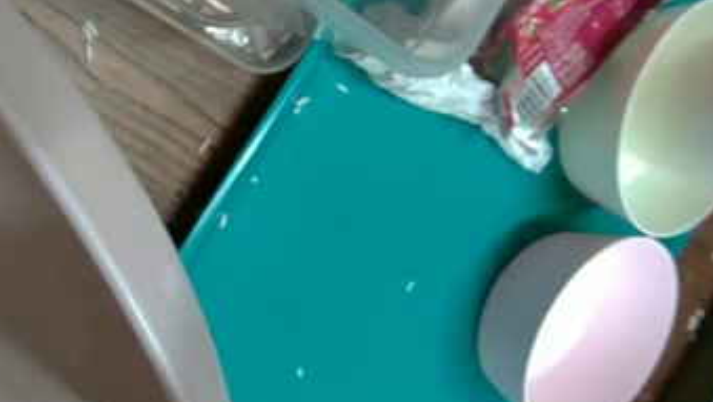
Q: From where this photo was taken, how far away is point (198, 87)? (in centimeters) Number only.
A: 26.8
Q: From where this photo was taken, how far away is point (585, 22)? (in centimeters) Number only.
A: 34.2
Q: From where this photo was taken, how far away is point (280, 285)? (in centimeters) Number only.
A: 31.1
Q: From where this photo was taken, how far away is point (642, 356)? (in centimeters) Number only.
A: 42.5
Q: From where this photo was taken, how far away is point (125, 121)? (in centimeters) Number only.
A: 25.3
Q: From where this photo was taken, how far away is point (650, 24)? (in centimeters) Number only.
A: 35.7
